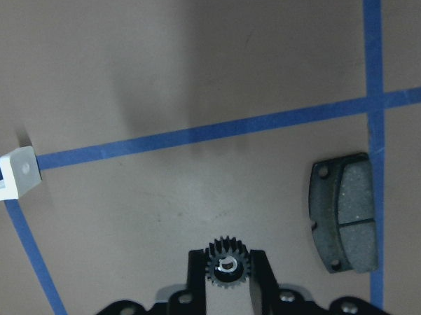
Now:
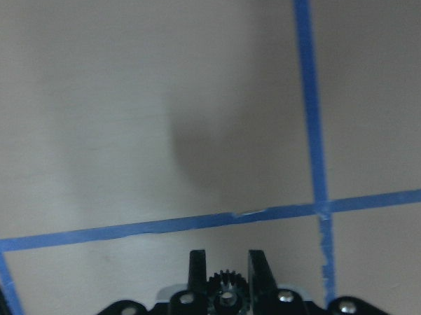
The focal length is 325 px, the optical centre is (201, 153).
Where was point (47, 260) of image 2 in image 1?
out of view
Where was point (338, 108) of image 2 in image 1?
out of view
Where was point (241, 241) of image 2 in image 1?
out of view
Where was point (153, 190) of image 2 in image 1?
out of view
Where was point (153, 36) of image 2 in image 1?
out of view
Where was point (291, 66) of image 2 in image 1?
out of view
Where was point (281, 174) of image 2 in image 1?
out of view
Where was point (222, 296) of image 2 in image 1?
moved
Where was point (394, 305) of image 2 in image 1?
out of view
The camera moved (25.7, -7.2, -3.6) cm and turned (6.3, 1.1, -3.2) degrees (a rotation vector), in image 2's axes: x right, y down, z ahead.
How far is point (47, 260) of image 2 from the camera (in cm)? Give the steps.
Same point in image 1: out of view, so can't triangulate
Estimated depth ≈ 24.0 cm
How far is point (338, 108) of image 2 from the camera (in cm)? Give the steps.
Same point in image 1: out of view, so can't triangulate
Estimated depth ≈ 21.3 cm
